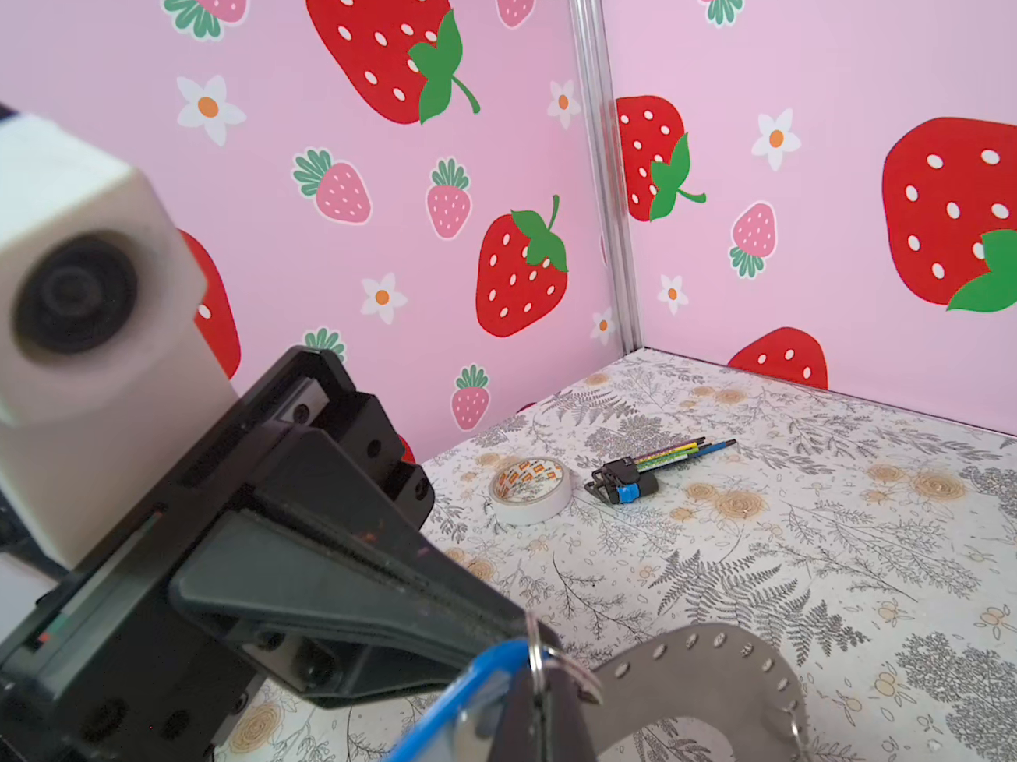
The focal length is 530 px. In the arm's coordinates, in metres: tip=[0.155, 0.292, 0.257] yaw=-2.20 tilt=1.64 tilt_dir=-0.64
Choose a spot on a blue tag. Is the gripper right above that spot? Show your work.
Blue tag: pixel (484, 673)
Where the gripper would land: below the image
Offset right in the image ≈ -0.010 m
Offset up in the image ≈ 0.007 m
Image right, in the arm's axes = (cos(yaw), sin(yaw)) = (cos(-2.20), sin(-2.20)) = (-0.589, -0.808)
Image up, in the arm's axes = (-sin(yaw), cos(yaw)) = (0.808, -0.589)
Move = offset right × image right + offset up × image up = -0.010 × (-0.589, -0.808) + 0.007 × (0.808, -0.589) = (0.012, 0.004) m
Target = tip + move = (0.155, 0.292) + (0.012, 0.004) = (0.167, 0.296) m
Distance to move = √(0.012² + 0.004²) = 0.013 m
Lined up (within 0.02 m)? 0.013 < 0.02, so yes
